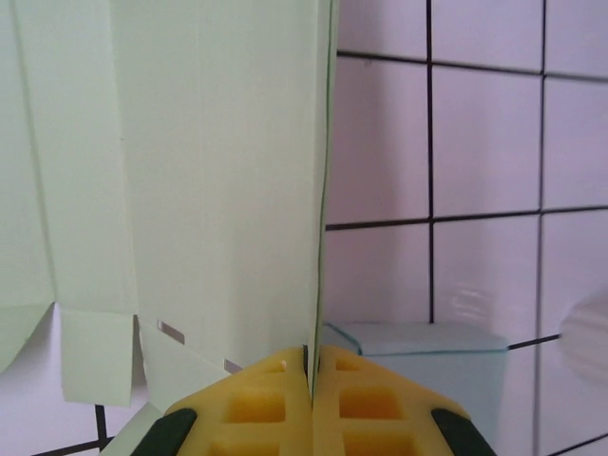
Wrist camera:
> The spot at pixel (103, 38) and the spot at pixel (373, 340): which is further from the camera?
The spot at pixel (373, 340).
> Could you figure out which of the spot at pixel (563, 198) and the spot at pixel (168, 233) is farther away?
The spot at pixel (563, 198).
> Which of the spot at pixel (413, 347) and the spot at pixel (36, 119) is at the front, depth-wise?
The spot at pixel (36, 119).
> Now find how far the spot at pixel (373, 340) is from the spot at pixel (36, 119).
Around 7.3 in.
